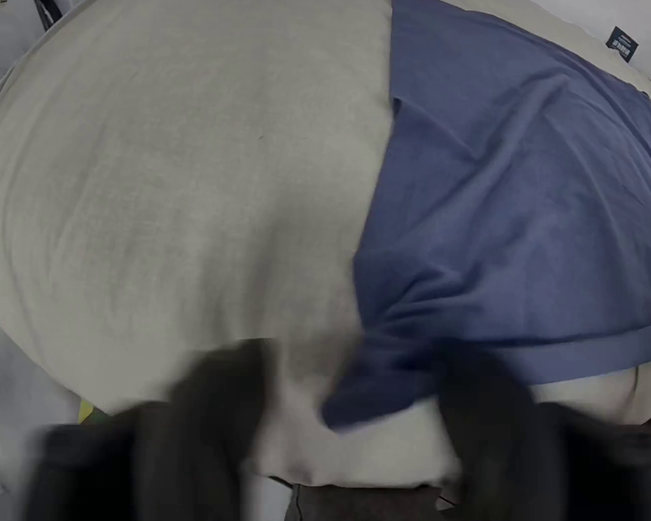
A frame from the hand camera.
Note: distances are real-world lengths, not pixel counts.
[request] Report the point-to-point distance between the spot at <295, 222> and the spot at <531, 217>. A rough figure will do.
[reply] 166 millimeters.
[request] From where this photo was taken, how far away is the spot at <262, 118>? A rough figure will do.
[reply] 167 millimeters.
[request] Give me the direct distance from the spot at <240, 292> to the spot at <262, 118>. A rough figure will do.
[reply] 113 millimeters.
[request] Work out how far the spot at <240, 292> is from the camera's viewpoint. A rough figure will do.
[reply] 133 millimeters.
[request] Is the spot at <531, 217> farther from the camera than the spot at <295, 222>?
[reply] Yes.
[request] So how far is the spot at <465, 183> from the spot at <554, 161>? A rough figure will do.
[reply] 107 millimeters.
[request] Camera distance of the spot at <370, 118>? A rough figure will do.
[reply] 173 millimeters.
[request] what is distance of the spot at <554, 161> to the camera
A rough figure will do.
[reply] 176 millimeters.
